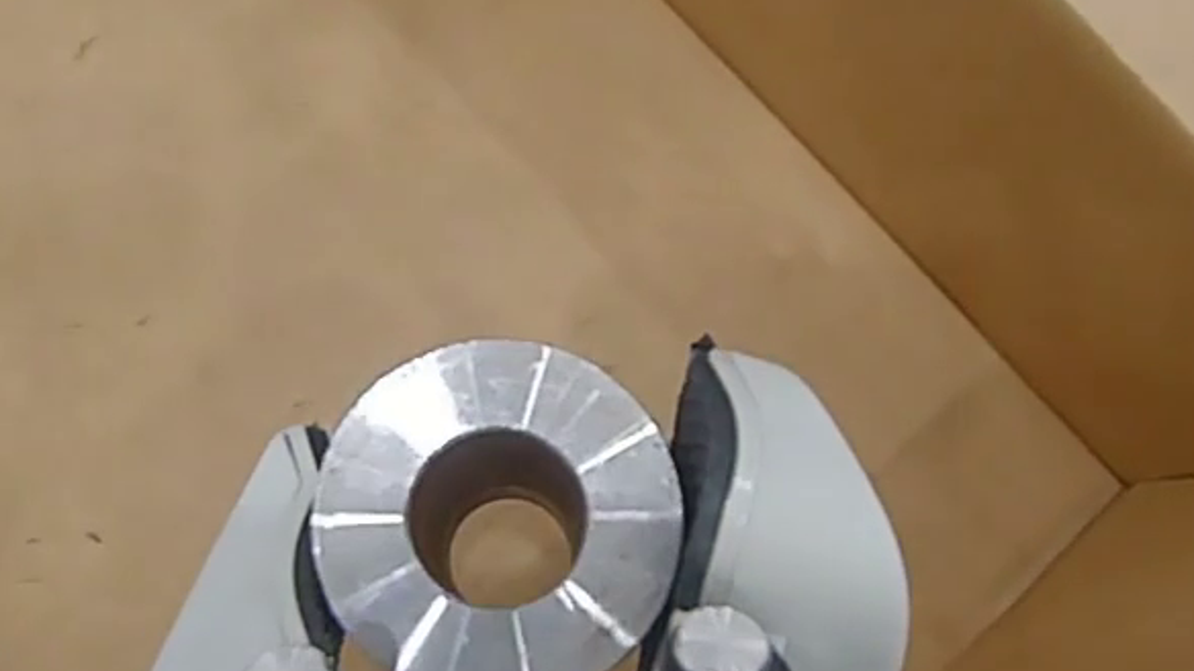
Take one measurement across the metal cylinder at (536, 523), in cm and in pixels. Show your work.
Actual size ~ 4.0 cm
Opposite edges: (311, 523), (681, 523)
Apparent size = 681 - 311 = 370 px
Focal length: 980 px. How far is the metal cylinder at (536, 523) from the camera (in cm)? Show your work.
Distance from the camera = focal length * actual size / apparent size = 980 * 4.0 / 370 = 10.6 cm
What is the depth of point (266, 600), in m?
0.101
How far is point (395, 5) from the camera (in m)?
0.189
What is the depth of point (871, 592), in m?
0.098
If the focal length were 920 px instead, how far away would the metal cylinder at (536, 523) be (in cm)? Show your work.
Distance from the camera = focal length * actual size / apparent size = 920 * 4.0 / 370 = 9.9 cm
